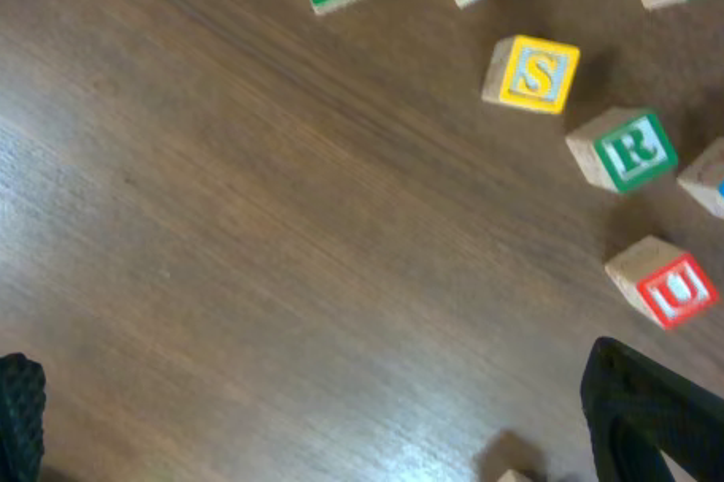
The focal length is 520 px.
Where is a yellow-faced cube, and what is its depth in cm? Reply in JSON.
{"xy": [531, 72], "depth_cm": 23.8}
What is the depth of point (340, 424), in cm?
31.6
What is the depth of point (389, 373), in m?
0.307
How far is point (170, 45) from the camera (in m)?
0.280
